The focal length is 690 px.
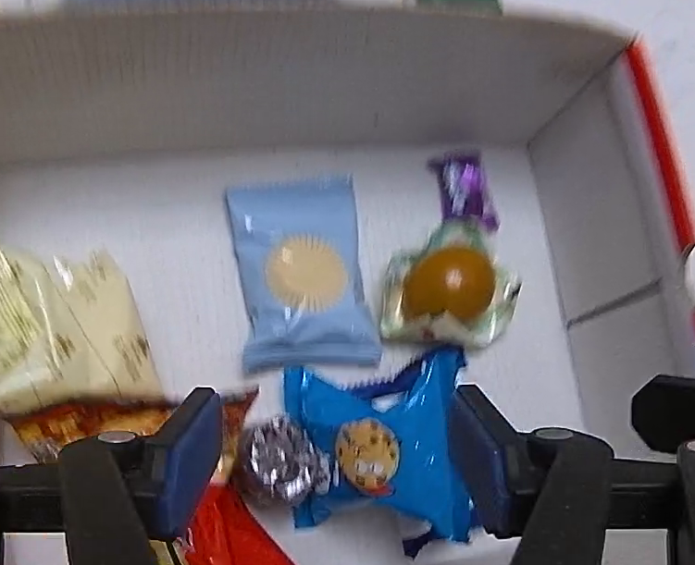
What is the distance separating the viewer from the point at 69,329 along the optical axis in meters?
0.24

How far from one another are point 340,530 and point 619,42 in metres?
0.24

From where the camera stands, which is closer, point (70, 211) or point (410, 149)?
point (70, 211)

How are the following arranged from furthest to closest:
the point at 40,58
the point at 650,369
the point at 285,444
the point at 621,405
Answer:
the point at 621,405
the point at 650,369
the point at 285,444
the point at 40,58

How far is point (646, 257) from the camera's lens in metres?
0.27

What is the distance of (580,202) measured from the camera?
32.0cm

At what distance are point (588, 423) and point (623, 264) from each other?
0.09 metres

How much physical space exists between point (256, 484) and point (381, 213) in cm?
14.4

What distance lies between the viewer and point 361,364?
0.31 metres

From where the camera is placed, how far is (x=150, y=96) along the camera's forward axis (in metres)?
0.26

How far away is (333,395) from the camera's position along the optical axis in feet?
0.90

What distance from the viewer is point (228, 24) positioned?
22.9 cm

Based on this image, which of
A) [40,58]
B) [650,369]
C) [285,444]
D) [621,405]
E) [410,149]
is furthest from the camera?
[410,149]

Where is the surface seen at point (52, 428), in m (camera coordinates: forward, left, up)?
(0.236, 0.108, -0.055)

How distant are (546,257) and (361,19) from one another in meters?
0.17

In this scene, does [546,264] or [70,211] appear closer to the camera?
[70,211]

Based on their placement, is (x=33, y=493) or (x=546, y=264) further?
(x=546, y=264)

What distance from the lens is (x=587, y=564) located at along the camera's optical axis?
0.229ft

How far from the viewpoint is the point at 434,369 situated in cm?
28.9

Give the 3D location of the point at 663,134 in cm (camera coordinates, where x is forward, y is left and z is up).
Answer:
(25.7, -12.9, 5.9)

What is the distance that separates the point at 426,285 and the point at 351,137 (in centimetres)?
8.1

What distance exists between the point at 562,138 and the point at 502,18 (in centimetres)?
9.8

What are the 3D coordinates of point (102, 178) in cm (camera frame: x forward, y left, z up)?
(30.2, 11.3, 4.7)
